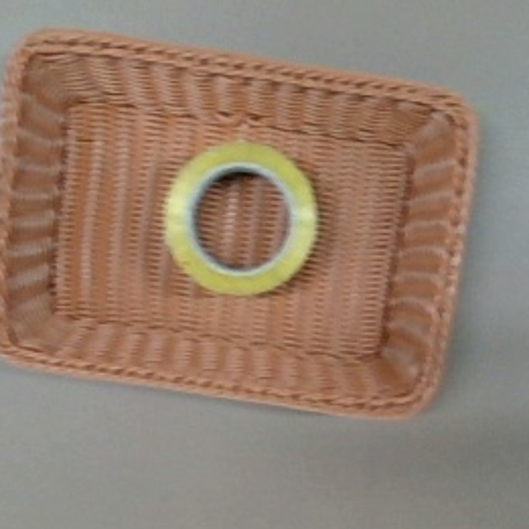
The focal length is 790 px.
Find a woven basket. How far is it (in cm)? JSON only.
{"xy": [104, 114], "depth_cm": 62.1}
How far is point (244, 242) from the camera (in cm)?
63.7
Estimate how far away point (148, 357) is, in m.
0.61
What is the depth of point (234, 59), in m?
0.56
